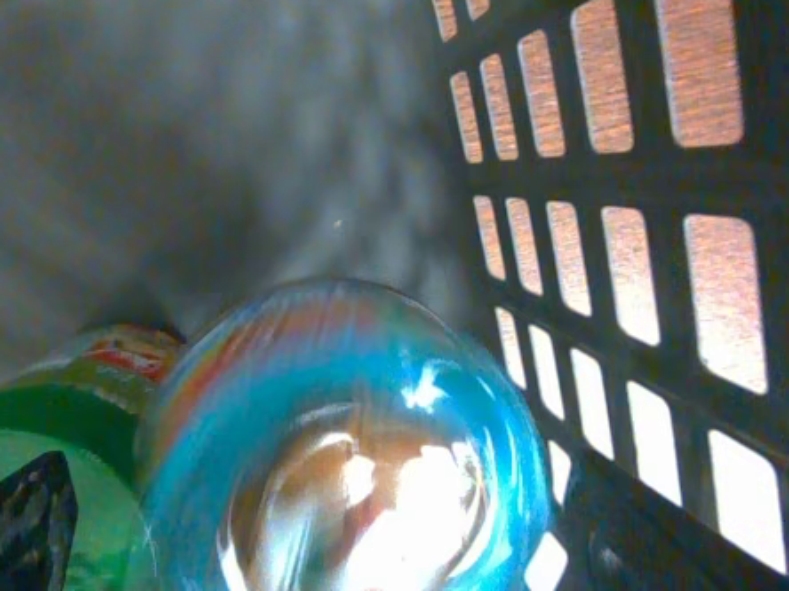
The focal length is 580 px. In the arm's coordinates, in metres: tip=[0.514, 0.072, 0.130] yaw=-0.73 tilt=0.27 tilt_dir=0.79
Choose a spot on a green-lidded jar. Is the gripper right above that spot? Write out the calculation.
Green-lidded jar: pixel (68, 407)
Where the gripper would land: (324, 480)
Offset right in the image ≈ -0.057 m
Offset up in the image ≈ -0.002 m
Image right, in the arm's axes = (cos(yaw), sin(yaw)) = (cos(-0.73), sin(-0.73)) = (0.745, -0.667)
Image up, in the arm's axes = (-sin(yaw), cos(yaw)) = (0.667, 0.745)
Move = offset right × image right + offset up × image up = -0.057 × (0.745, -0.667) + (-0.002) × (0.667, 0.745) = (-0.044, 0.037) m
New position = tip + move = (0.514, 0.072) + (-0.044, 0.037) = (0.470, 0.109) m
Length of the move = √((-0.044)² + 0.037²) = 0.057 m
Lined up (within 0.02 m)? 0.057 ≥ 0.02, so no
